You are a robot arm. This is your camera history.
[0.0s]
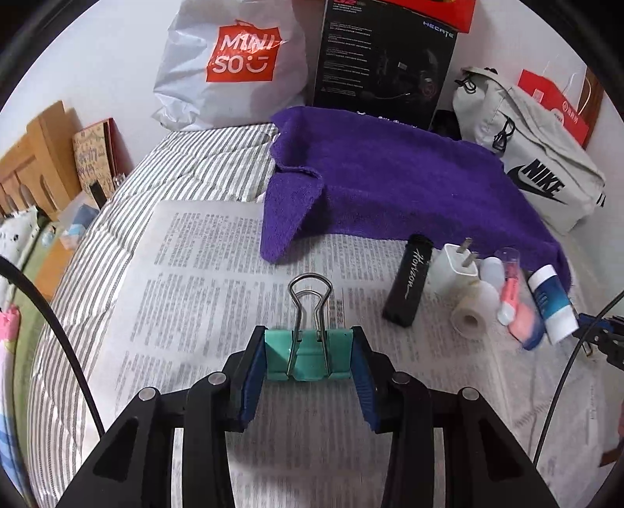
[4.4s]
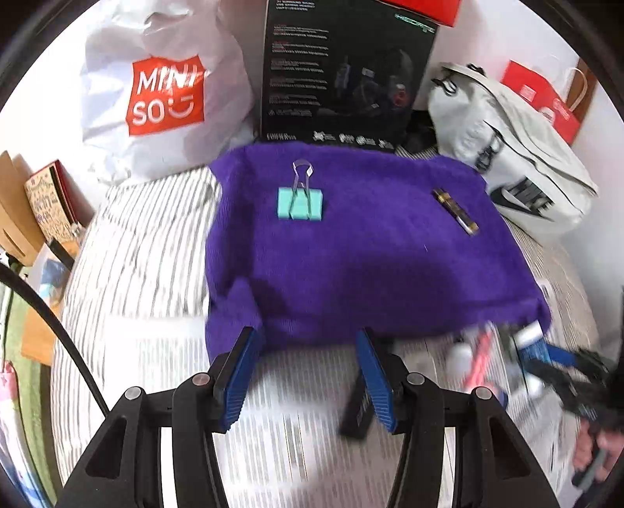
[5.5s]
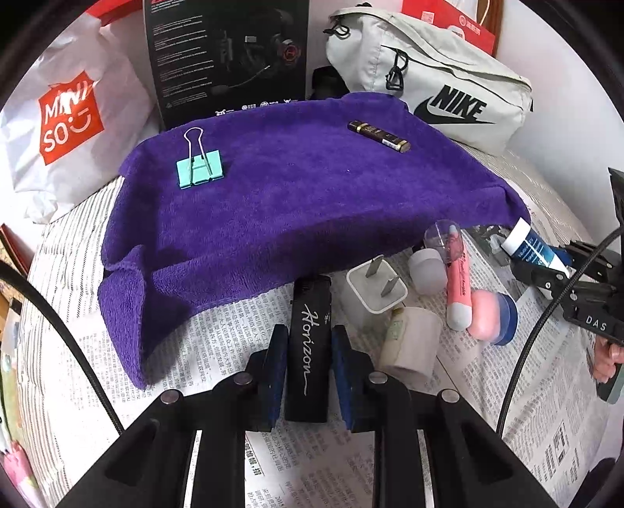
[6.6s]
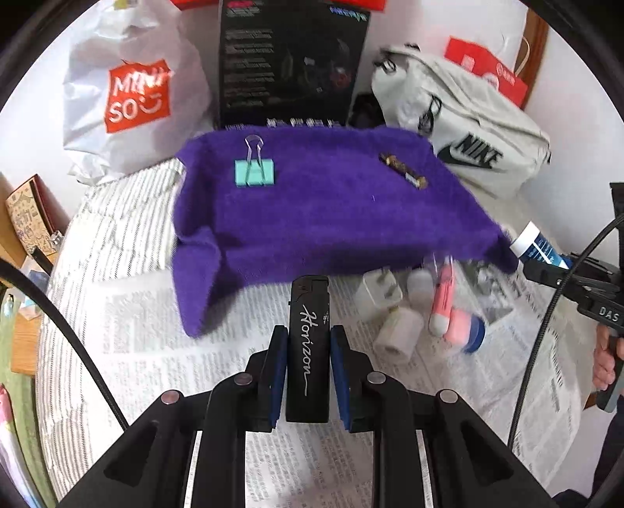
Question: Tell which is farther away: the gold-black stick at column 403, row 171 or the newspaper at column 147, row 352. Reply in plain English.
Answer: Checking the gold-black stick at column 403, row 171 against the newspaper at column 147, row 352, the farther from the camera turns out to be the gold-black stick.

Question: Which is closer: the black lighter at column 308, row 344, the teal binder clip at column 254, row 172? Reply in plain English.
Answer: From the camera's viewpoint, the closer of the black lighter at column 308, row 344 and the teal binder clip at column 254, row 172 is the black lighter.

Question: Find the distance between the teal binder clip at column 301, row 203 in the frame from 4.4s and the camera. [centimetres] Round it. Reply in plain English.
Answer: The camera sees the teal binder clip at column 301, row 203 in the frame from 4.4s at a depth of 23cm.

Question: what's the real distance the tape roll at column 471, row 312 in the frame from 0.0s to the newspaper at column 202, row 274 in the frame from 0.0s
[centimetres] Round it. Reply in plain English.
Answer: From the tape roll at column 471, row 312 in the frame from 0.0s to the newspaper at column 202, row 274 in the frame from 0.0s it is 18cm.

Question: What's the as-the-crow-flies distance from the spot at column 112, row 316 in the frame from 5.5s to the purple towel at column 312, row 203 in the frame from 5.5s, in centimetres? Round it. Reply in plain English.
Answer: The straight-line distance between the spot at column 112, row 316 in the frame from 5.5s and the purple towel at column 312, row 203 in the frame from 5.5s is 15cm.

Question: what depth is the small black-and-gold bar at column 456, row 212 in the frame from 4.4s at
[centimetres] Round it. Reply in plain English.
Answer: The camera depth at the small black-and-gold bar at column 456, row 212 in the frame from 4.4s is 27cm.

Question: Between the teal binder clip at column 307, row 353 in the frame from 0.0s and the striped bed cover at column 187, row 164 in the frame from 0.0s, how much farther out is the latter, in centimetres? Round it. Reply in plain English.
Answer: Behind the teal binder clip at column 307, row 353 in the frame from 0.0s, at a greater camera distance, sits the striped bed cover at column 187, row 164 in the frame from 0.0s, by 14cm.

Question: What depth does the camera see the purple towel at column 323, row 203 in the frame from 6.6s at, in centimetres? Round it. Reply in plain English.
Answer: The purple towel at column 323, row 203 in the frame from 6.6s has a depth from the camera of 25cm.

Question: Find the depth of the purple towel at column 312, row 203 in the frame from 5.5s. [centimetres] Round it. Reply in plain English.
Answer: The camera sees the purple towel at column 312, row 203 in the frame from 5.5s at a depth of 18cm.

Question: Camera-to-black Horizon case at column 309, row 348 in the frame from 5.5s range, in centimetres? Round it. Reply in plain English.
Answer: The estimated depth of the black Horizon case at column 309, row 348 in the frame from 5.5s from the camera is 11cm.

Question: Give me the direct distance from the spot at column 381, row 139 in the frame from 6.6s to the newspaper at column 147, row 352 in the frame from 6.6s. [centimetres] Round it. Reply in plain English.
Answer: The real-world distance between the spot at column 381, row 139 in the frame from 6.6s and the newspaper at column 147, row 352 in the frame from 6.6s is approximately 38cm.

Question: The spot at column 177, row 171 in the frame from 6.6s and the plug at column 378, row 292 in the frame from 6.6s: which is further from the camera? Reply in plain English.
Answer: Seen from the camera, of the spot at column 177, row 171 in the frame from 6.6s and the plug at column 378, row 292 in the frame from 6.6s the further one is the spot at column 177, row 171 in the frame from 6.6s.

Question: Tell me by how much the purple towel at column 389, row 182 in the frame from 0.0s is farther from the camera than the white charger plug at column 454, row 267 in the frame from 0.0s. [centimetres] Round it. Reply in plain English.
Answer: The difference in camera distance, the purple towel at column 389, row 182 in the frame from 0.0s minus the white charger plug at column 454, row 267 in the frame from 0.0s, is 9cm.

